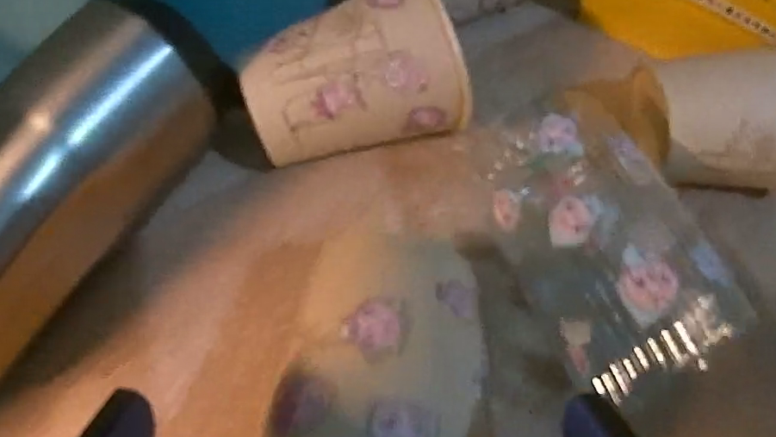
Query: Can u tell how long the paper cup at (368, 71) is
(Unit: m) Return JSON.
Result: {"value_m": 0.083}
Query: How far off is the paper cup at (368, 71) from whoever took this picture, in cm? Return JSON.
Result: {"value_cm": 18.8}
